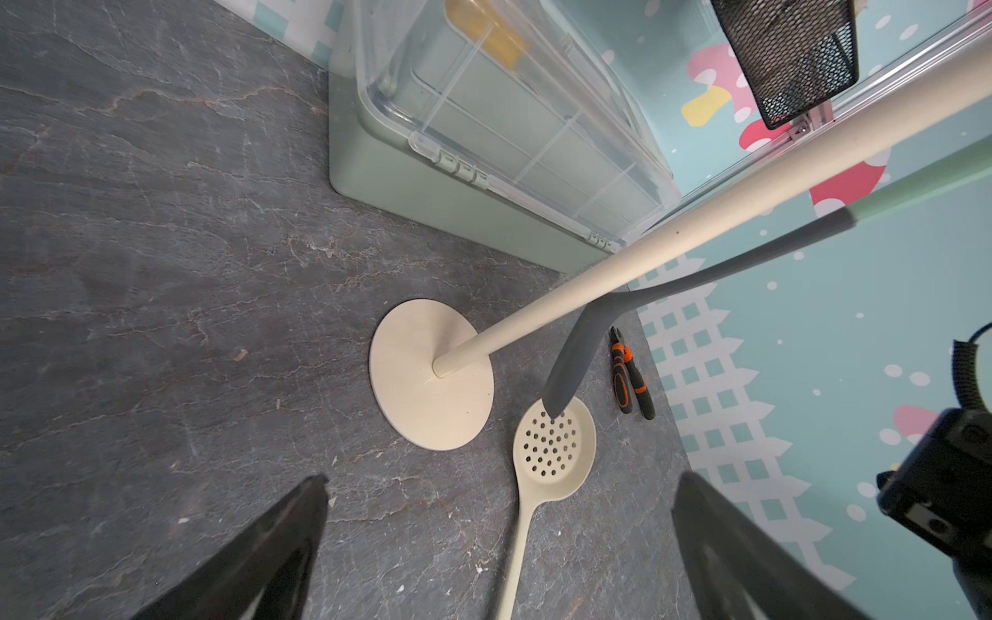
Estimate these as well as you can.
- Please find the distance between the pole and the gripper's fingertips.
A: 51.8 cm
B: 16.5 cm
C: 24.1 cm
D: 35.4 cm
- B: 16.5 cm
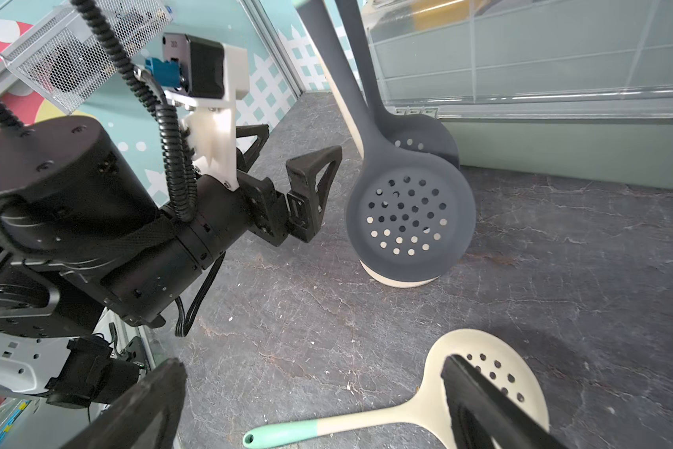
- Please find the distance between the dark perforated utensil at (410, 206) and the gripper's fingertips.
A: 72.8 cm
B: 17.3 cm
C: 35.5 cm
D: 149.0 cm
- B: 17.3 cm
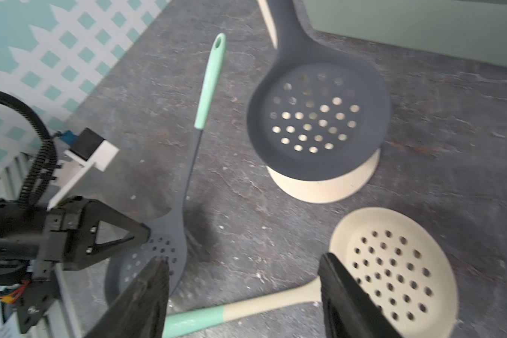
- Please find the distance between the dark perforated utensil at (318, 109) and the gripper's fingertips.
A: 6.6 cm
B: 13.4 cm
- B: 13.4 cm
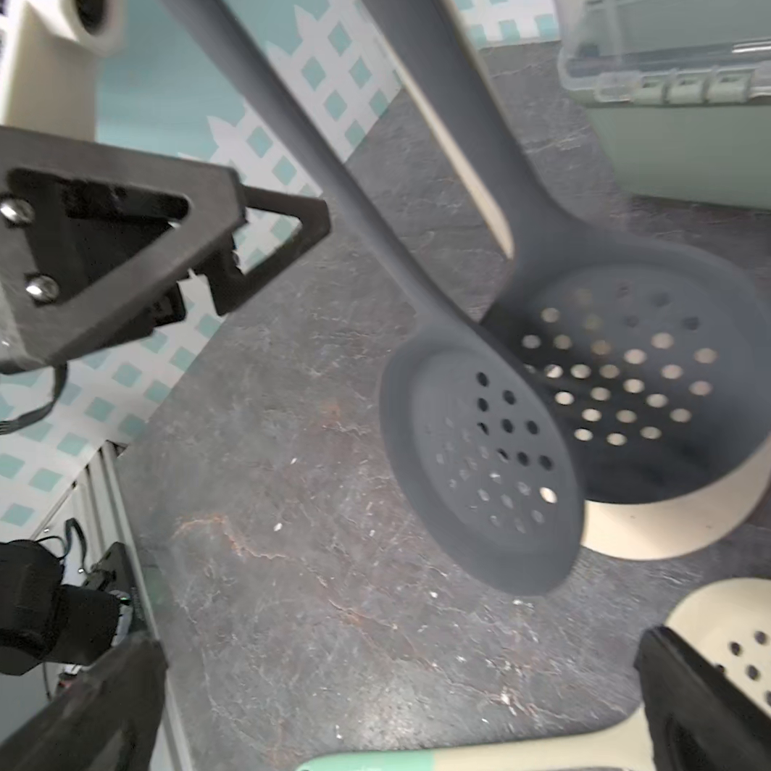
- Please find the distance between the dark perforated utensil at (646, 334) and the gripper's fingertips.
A: 19.6 cm
B: 13.6 cm
- B: 13.6 cm
